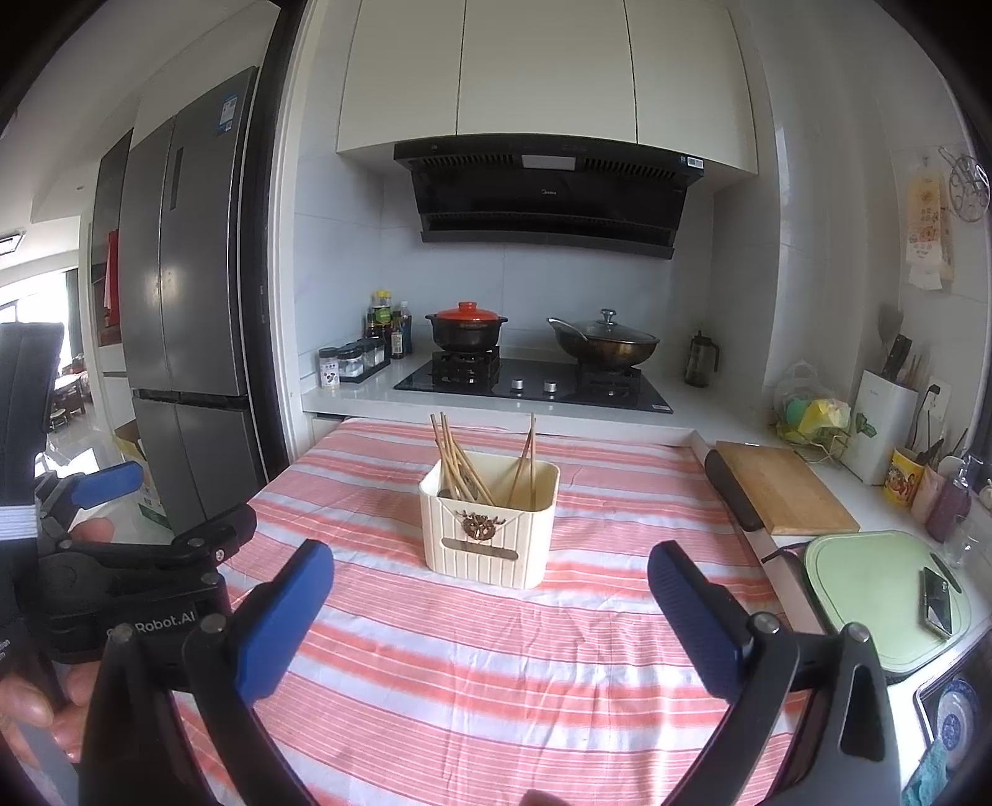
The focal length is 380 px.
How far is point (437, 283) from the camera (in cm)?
134.8
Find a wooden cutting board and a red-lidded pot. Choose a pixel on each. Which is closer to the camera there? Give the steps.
Wooden cutting board: at (780, 485), depth ≈ 53.0 cm
Red-lidded pot: at (466, 328), depth ≈ 106.7 cm
Depths: 53.0 < 106.7
Answer: wooden cutting board
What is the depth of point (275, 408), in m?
0.911
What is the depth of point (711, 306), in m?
1.157
